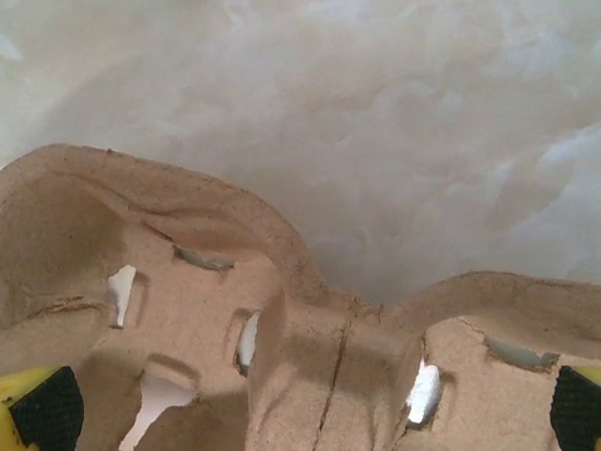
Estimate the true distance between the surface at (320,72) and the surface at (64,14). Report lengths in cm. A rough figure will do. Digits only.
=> 9
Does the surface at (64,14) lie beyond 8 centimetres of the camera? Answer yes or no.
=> yes
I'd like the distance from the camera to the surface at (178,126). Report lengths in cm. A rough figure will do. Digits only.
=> 16
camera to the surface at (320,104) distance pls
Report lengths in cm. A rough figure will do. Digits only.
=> 15
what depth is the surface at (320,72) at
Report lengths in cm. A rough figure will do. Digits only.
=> 15
